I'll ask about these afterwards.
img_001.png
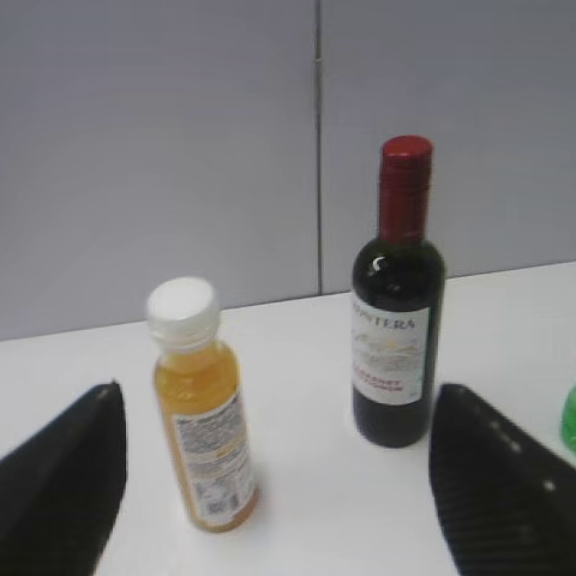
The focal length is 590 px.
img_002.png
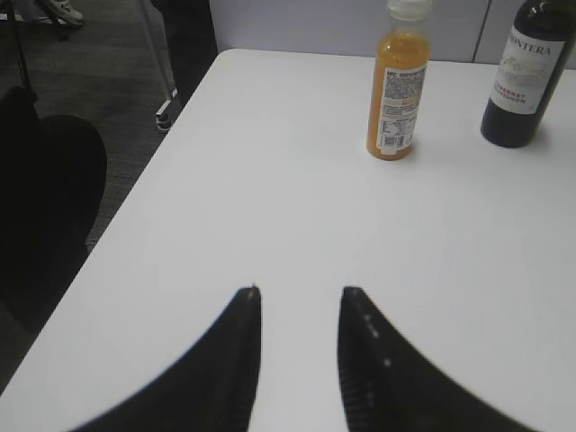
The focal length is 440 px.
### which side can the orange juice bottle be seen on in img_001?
left

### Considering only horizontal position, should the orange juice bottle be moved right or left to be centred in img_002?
left

